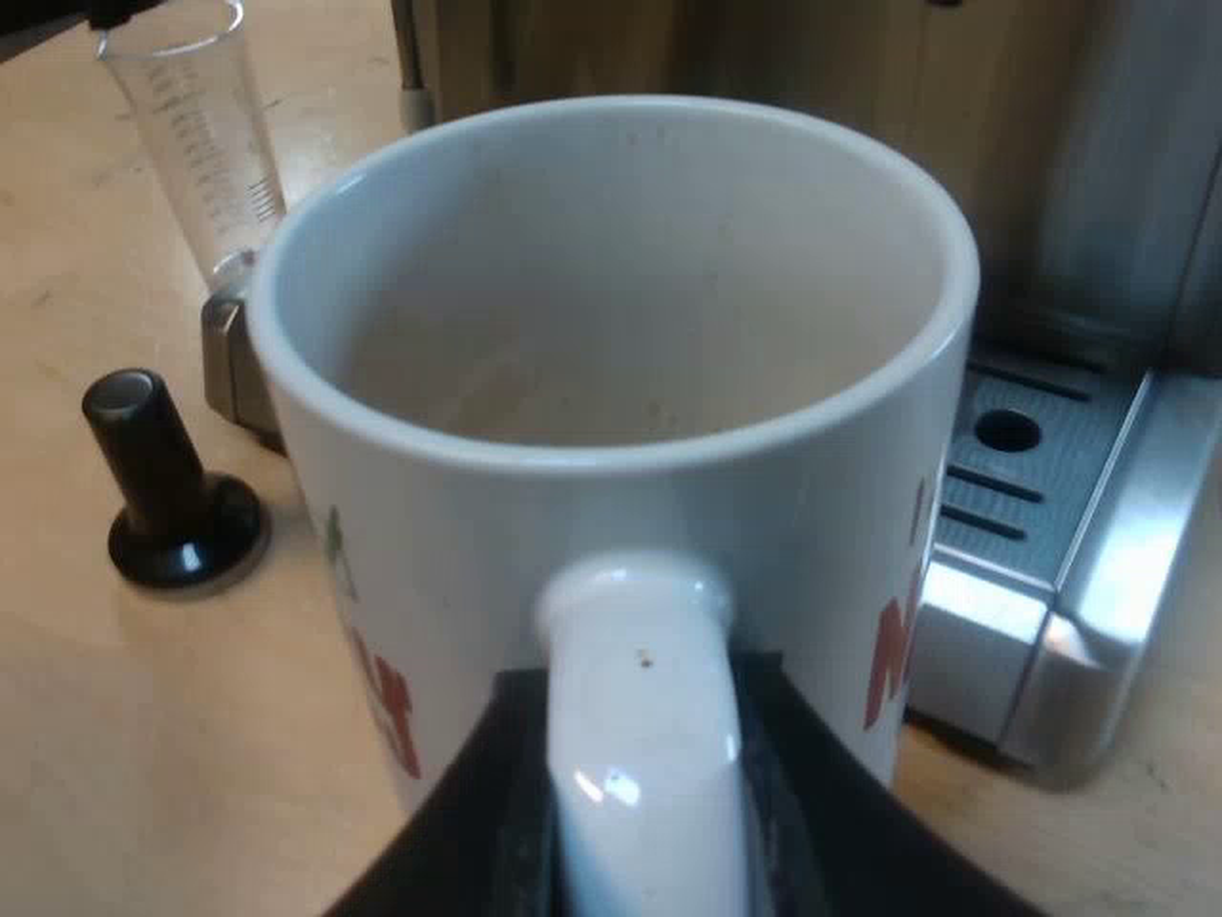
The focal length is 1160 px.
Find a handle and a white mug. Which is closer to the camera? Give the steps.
Handle: pixel (642, 715), depth ≈ 9.4 cm
White mug: pixel (613, 362), depth ≈ 18.3 cm
Compare the depths: 9.4 < 18.3
Closer: handle
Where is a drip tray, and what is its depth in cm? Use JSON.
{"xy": [1075, 463], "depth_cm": 33.5}
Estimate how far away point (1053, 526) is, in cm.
31.8
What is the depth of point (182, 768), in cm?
34.2
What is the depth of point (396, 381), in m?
0.160
